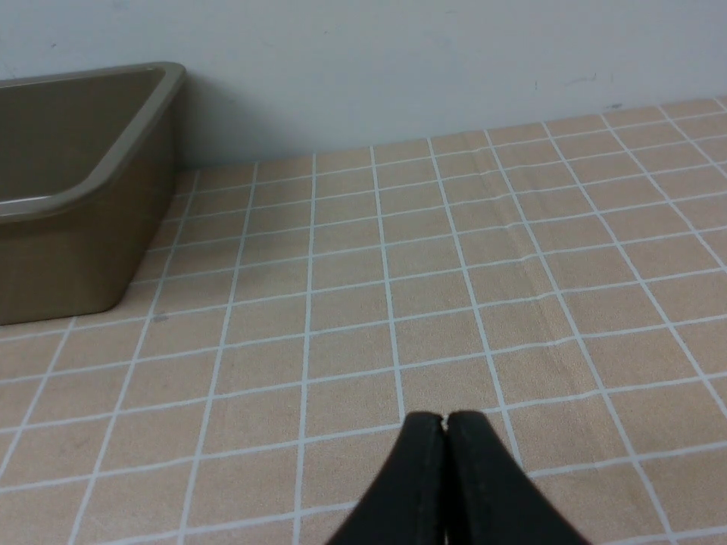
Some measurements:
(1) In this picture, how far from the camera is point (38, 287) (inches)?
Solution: The camera is 16 inches from point (38, 287).
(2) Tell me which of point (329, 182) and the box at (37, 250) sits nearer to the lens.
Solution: The box at (37, 250), by the look of it.
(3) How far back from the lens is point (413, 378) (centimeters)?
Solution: Close to 35 centimeters.
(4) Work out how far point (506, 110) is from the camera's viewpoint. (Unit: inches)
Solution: About 23 inches from the camera.
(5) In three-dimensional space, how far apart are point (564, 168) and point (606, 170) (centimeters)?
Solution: Best guess: 3 centimeters.
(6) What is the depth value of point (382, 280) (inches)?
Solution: I'd say 17 inches.
